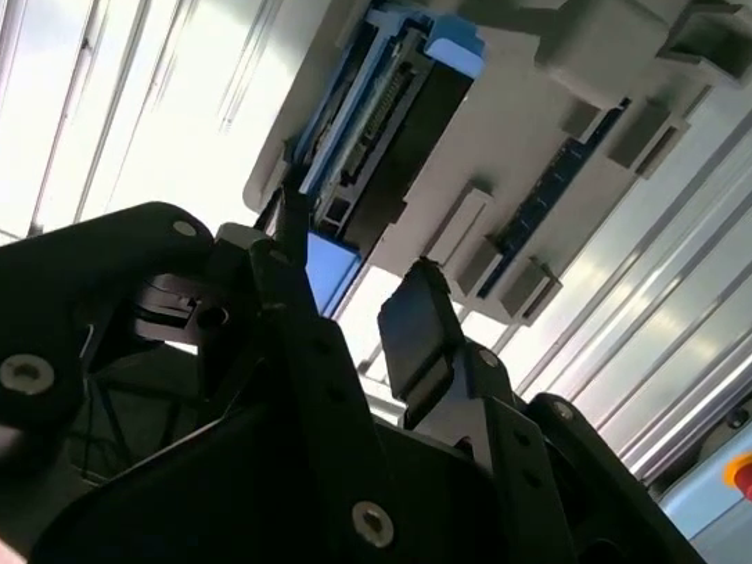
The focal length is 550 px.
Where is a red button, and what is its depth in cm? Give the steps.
Position in the image: (749, 477)
Endpoints: (748, 464), (748, 499)
Span in the image = 499 - 464 = 35 px
Actual span ≈ 2.4 cm
Distance = focal length × actual span / span in the image = 550 × 2.4 / 35 = 37.7 cm
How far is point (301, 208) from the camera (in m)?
0.143
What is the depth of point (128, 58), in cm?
30.1
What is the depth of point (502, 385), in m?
0.113
